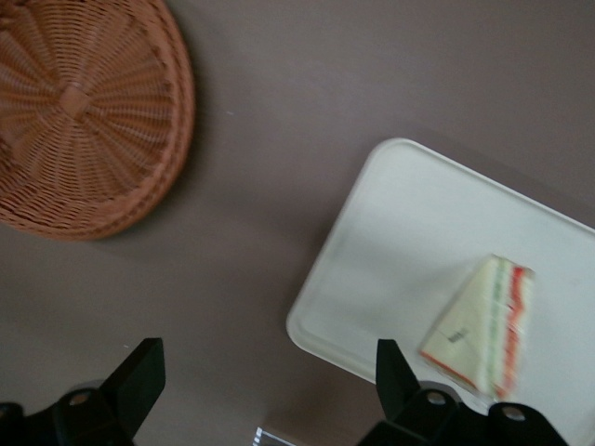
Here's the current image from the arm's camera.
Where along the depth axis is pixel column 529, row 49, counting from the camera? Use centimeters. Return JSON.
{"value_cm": 34.4}

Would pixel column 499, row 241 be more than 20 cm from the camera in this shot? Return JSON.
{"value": true}

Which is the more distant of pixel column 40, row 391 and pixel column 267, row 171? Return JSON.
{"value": "pixel column 40, row 391"}

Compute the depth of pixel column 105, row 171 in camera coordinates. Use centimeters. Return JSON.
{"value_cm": 40.9}

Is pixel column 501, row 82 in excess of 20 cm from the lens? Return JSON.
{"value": true}

